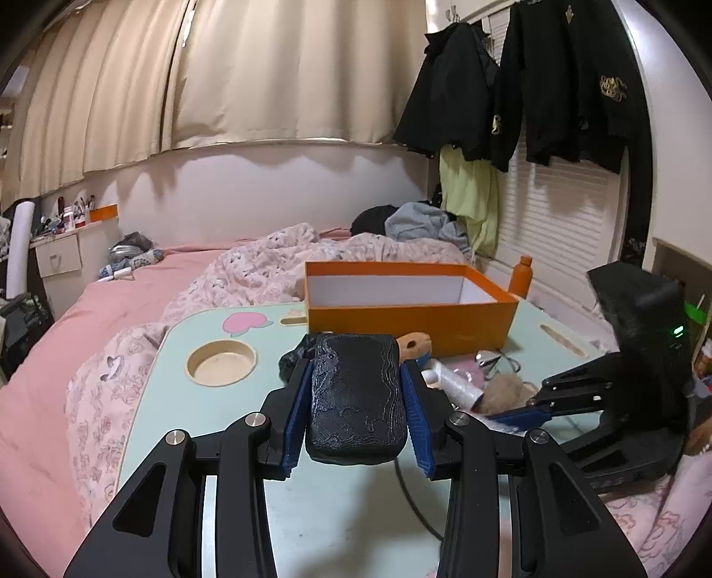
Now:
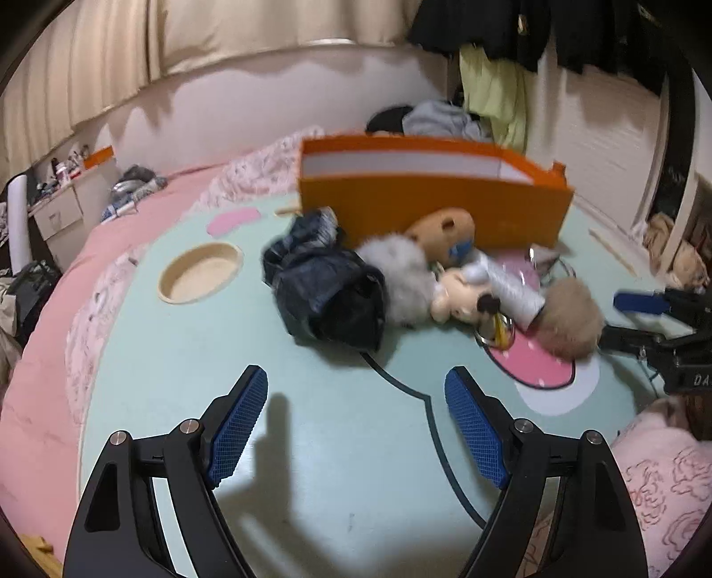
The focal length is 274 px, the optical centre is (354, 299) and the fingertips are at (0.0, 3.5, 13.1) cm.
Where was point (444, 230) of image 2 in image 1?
[409, 348]
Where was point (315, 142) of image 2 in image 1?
[317, 263]
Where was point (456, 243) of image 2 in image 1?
[417, 357]
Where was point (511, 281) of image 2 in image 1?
[457, 380]
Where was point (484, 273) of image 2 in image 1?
[436, 376]
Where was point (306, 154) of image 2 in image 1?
[310, 275]
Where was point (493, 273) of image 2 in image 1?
[444, 375]
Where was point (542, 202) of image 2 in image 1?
[492, 316]
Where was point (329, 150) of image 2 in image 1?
[327, 273]
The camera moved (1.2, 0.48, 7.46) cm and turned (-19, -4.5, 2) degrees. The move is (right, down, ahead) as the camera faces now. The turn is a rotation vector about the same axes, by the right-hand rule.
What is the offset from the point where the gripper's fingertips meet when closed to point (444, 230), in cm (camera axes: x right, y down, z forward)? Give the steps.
Match in image 1: (409, 348)
Lens distortion: too large to triangulate
Estimated depth ≈ 15.3 cm
Right of the camera ≈ 5.4 cm
Down from the camera ≈ -4.1 cm
Offset = (right, down, depth) - fingertips = (5.4, -4.1, 15.3) - (0.0, 3.5, 13.1) = (5.4, -7.6, 2.2) cm
Between the fingers? no
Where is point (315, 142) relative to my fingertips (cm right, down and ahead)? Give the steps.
Match in image 1: (317, 263)
Lens distortion: too large to triangulate
Estimated depth ≈ 24.1 cm
Right of the camera ≈ -3.9 cm
Down from the camera ≈ -15.8 cm
Offset = (right, down, depth) - fingertips = (-3.9, -15.8, 24.1) - (0.0, 3.5, 13.1) = (-3.9, -19.3, 11.0) cm
Between the fingers? no
